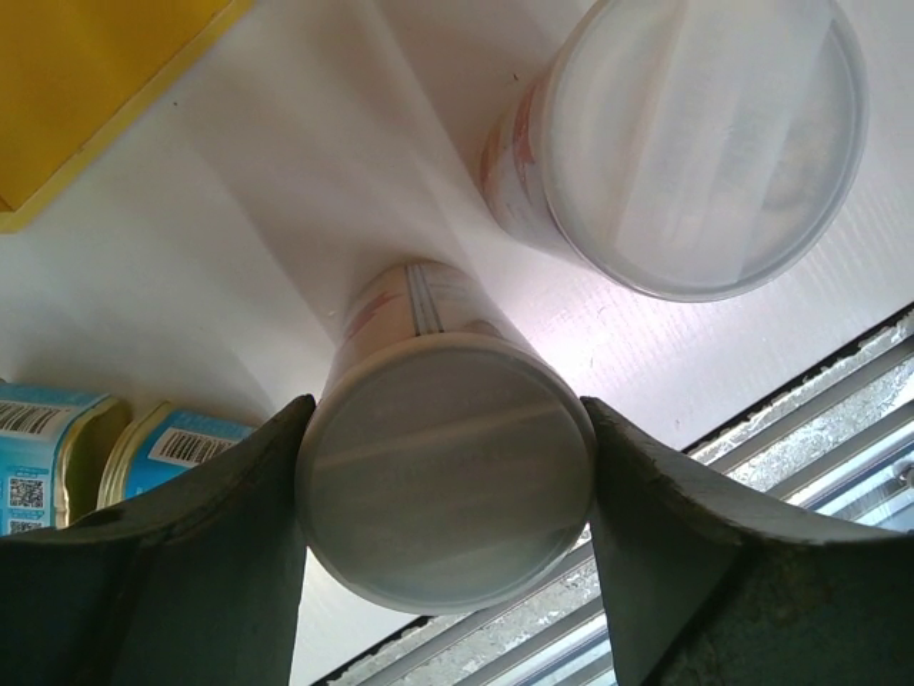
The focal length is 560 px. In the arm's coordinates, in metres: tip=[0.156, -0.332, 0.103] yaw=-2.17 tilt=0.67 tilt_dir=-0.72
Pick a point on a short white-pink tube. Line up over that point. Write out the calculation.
Short white-pink tube: at (446, 479)
Where the gripper would land: (453, 413)
Error right in the image ≈ -0.004 m
Error up in the image ≈ -0.003 m
Image right, in the arm's axes = (cos(yaw), sin(yaw)) = (cos(-2.17), sin(-2.17)) = (-0.564, -0.826)
Image up, in the arm's axes = (-sin(yaw), cos(yaw)) = (0.826, -0.564)
Move = error right * image right + error up * image up = -0.004 * (-0.564, -0.826) + (-0.003) * (0.826, -0.564) = (0.000, 0.005) m
New position = tip + move = (0.156, -0.332) + (0.000, 0.005) = (0.156, -0.327) m
Distance to move = sqrt(0.000^2 + 0.005^2) = 0.005 m
Already lined up (within 0.02 m)? 0.005 < 0.02, so yes
